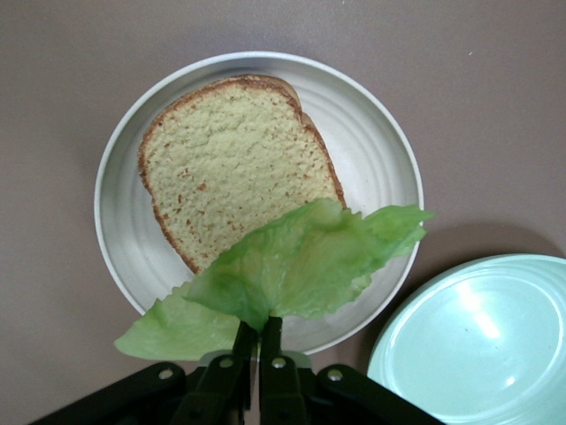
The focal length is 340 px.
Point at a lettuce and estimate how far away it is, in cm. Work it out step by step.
Pixel: (307, 263)
Endpoints: (130, 354), (418, 207)
Apparent size = sqrt((418 - 130)**2 + (354 - 207)**2) = 323 px
Real size ~ 14.3 cm
Distance = focal length * real size / apparent size = 340 * 14.3 / 323 = 15.1 cm
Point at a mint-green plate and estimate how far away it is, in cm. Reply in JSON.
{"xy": [472, 350], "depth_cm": 27.3}
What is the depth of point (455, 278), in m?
0.238
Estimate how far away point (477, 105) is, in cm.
21.8
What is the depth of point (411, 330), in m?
0.259
